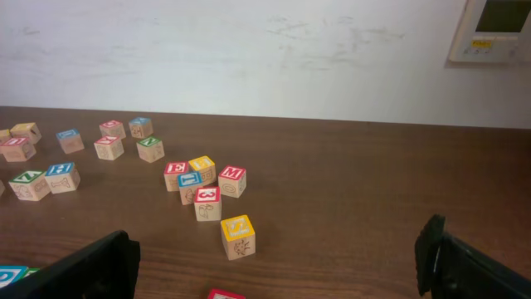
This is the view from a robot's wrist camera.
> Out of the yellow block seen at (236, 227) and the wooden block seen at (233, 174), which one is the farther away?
the wooden block
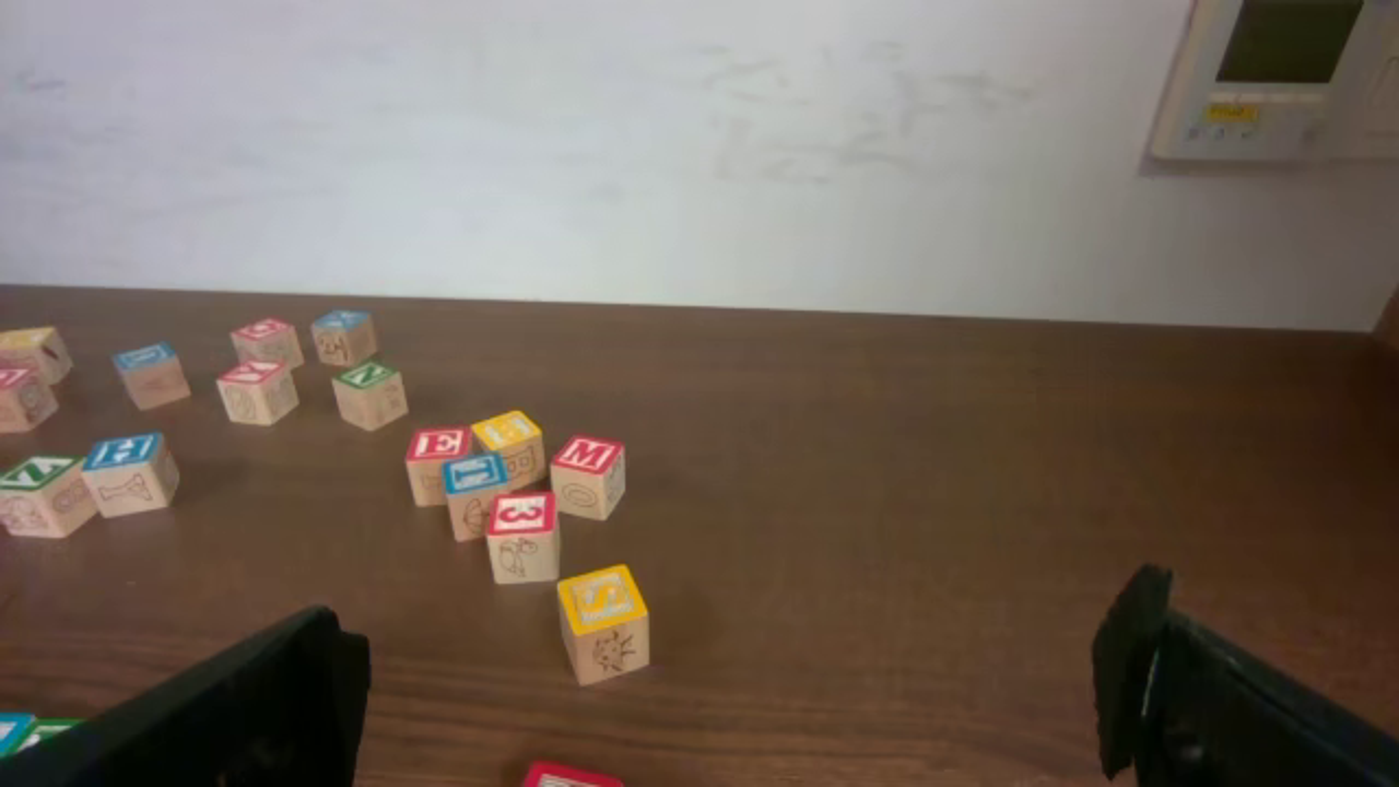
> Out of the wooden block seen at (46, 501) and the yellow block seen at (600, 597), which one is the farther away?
the wooden block
